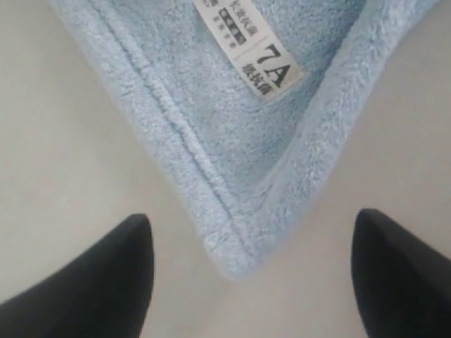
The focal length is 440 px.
left/right + up/down from the gripper axis to the tag @ <240, 30>
[inches] A rough figure will do. Reply in plain English.
0 inches left and 2 inches up, roughly.
Required end-effector translation to the towel @ <240, 59>, in inches? A rough figure will do. Reply in plain English.
Should be 0 inches left, 2 inches up and 3 inches forward.
How far does the hand have to reach forward to get level with the tag @ <240, 30>, in inches? A rough figure will do. Reply in plain English.
3 inches.
